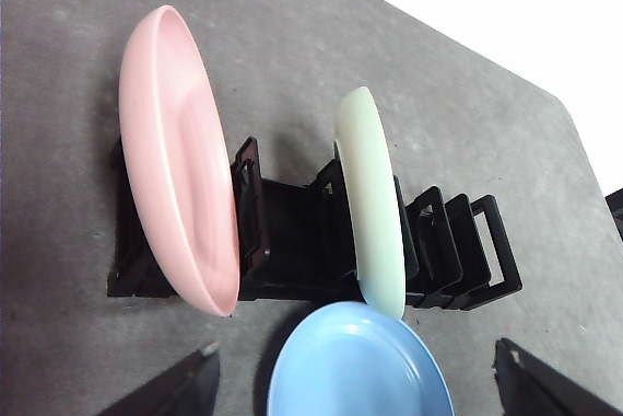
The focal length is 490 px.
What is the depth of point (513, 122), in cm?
91.9
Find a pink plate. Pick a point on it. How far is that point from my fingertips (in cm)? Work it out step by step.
Where the fingertips would meet: at (362, 356), depth ≈ 12.3 cm
Pink plate: at (195, 203), depth ≈ 39.8 cm
Forward = object depth − fingertip depth = 39.8 − 12.3 = 27.5 cm
Right of the fingertips ≈ -13.2 cm
Down from the fingertips ≈ -5.7 cm
Distance = √(forward² + right² + down²) = √(27.5² + (-13.2)² + (-5.7)²) = 31.0 cm
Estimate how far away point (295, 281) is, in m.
0.442
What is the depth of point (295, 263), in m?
0.457
